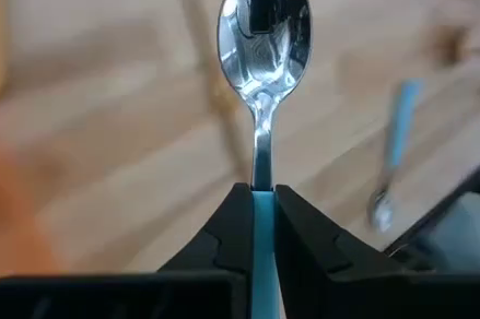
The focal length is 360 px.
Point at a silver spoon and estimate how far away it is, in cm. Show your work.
Location: (264, 32)
Opposite edges: (225, 75), (302, 75)
Size in the image = 302 - 225 = 77 px
Physical size ≈ 2.3 cm
Depth = focal length × physical size / size in the image = 360 × 2.3 / 77 = 10.8 cm
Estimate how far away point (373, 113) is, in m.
0.35
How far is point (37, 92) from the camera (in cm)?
20.6
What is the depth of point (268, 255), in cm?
9.2
